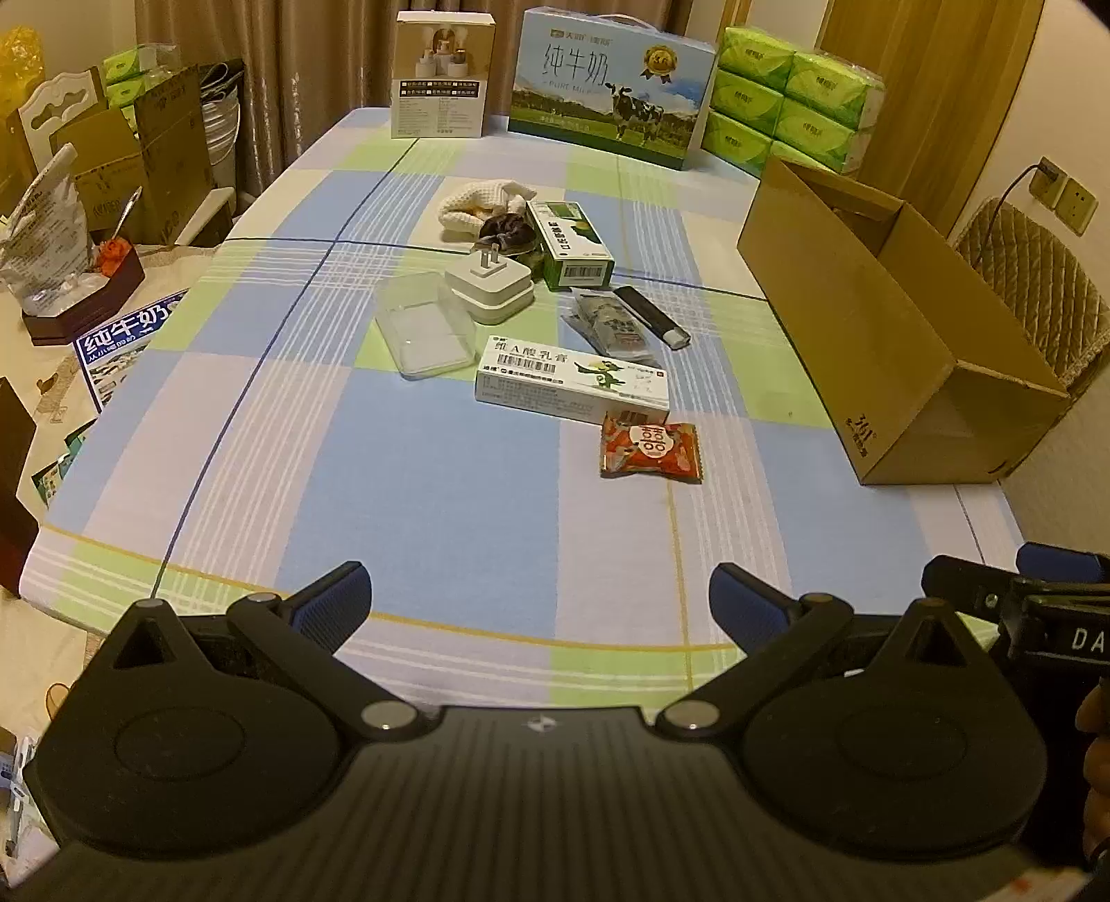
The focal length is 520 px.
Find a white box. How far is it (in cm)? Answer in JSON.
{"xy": [518, 374], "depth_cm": 32.5}
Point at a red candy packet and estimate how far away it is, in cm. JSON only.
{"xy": [664, 449], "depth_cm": 31.7}
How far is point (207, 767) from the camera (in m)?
0.042
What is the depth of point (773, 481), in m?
0.333
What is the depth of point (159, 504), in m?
0.251
